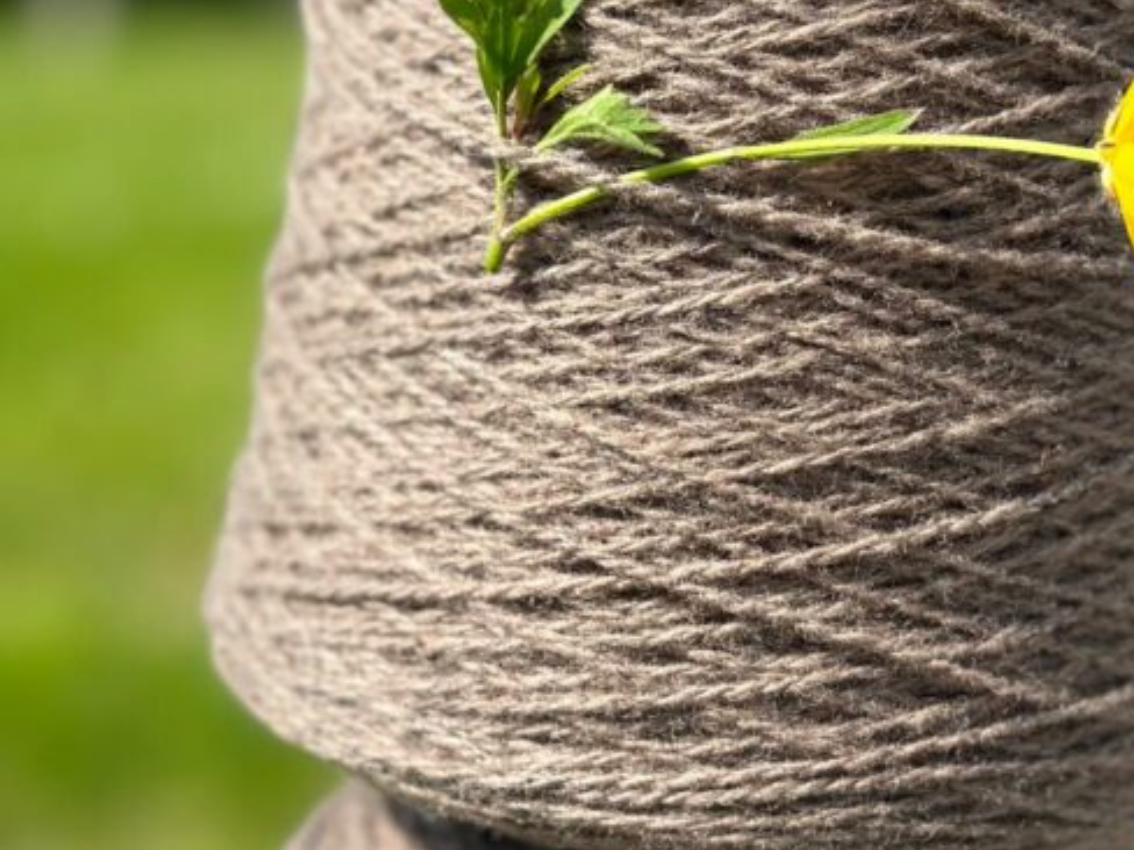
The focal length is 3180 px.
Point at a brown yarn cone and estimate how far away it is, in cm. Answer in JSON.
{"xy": [802, 347], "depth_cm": 37.2}
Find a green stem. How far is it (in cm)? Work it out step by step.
Pixel: (768, 154)
Edges: (498, 214), (1097, 149)
Apparent size = √((1097 - 498)² + (214 - 149)²) = 603 px
Physical size ≈ 7.1 cm
Distance = focal length · physical size / apparent size = 3180 · 7.1 / 603 = 37.4 cm
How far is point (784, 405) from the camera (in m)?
0.372
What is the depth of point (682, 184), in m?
0.373
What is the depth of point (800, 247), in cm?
37.2
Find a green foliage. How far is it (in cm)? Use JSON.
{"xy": [507, 1], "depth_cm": 36.8}
